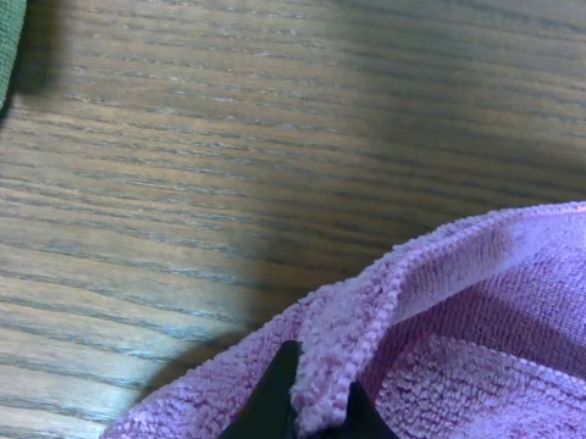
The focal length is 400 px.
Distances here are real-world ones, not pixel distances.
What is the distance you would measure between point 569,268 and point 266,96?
0.122 m

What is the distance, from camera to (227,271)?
0.137 meters

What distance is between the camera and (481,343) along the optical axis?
131 mm

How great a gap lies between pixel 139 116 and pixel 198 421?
0.106 meters

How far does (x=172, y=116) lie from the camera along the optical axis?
144 millimetres

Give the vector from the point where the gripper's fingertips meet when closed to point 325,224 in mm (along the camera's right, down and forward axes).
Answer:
(9, -32, 43)

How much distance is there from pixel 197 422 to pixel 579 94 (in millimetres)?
176

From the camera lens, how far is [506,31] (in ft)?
0.476

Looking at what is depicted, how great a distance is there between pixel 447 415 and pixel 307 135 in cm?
10.6

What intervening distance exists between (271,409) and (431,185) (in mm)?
102

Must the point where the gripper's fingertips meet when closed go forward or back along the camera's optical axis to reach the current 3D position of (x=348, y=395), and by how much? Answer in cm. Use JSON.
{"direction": "back", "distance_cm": 2.9}

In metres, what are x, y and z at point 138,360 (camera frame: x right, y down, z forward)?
(-0.052, 0.047, 0.134)

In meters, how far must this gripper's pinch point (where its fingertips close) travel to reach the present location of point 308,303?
0.038

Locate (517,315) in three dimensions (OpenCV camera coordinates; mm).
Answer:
(77, 33, 132)

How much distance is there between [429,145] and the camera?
140mm

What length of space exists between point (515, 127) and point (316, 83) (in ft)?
0.243

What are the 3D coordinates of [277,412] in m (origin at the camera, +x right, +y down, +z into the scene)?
(-0.002, 0.030, 0.061)

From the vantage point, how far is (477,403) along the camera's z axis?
127mm

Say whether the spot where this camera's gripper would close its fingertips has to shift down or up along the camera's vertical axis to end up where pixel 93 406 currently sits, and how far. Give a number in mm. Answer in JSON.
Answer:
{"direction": "down", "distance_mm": 28}

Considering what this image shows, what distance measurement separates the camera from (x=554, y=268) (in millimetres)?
132

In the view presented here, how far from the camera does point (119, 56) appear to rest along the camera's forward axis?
5.82 inches

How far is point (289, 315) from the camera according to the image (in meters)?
0.132
